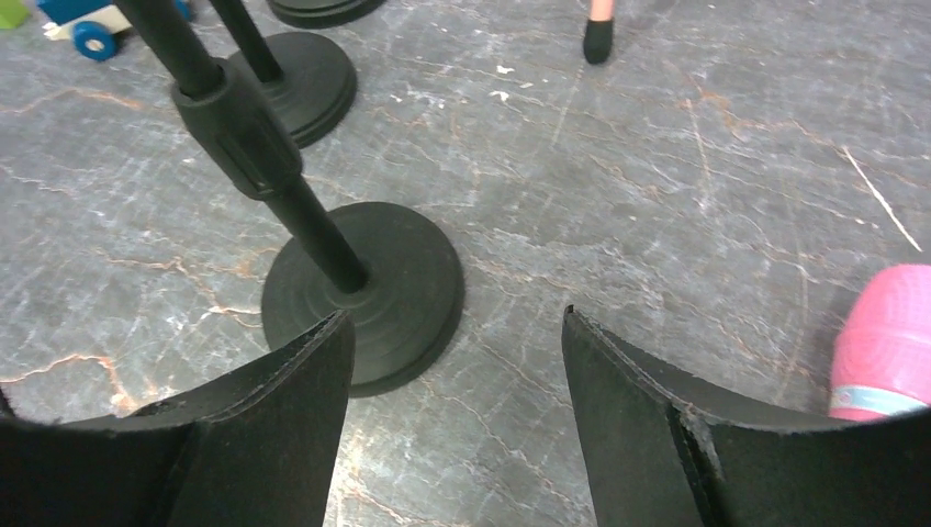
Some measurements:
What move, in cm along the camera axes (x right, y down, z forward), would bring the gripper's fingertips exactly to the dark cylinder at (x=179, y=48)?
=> (-6.9, -7.0, -3.3)
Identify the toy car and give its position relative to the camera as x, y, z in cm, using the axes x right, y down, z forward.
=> (-29.4, -18.0, 37.3)
